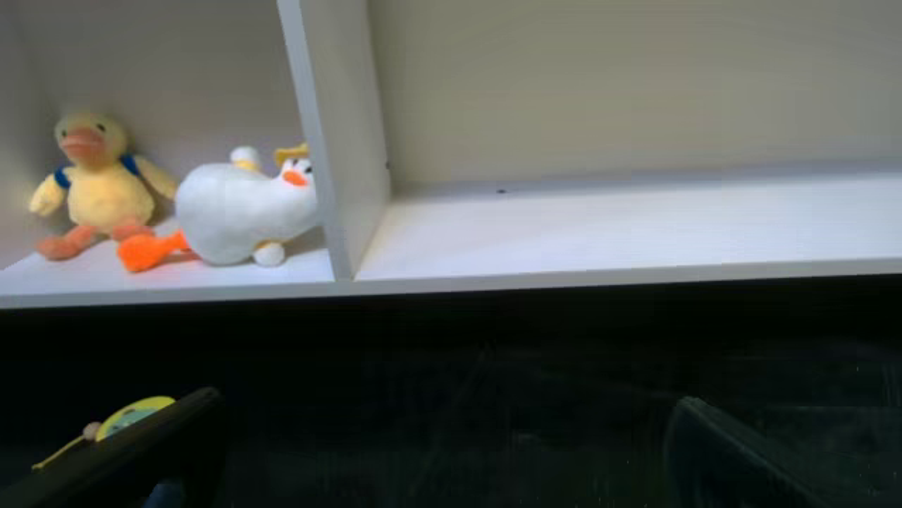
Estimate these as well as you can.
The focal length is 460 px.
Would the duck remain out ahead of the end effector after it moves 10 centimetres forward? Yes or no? Yes.
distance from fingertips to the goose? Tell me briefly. About 27.8 centimetres from the goose.
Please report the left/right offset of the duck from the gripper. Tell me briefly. 31.9 centimetres to the left, more or less.
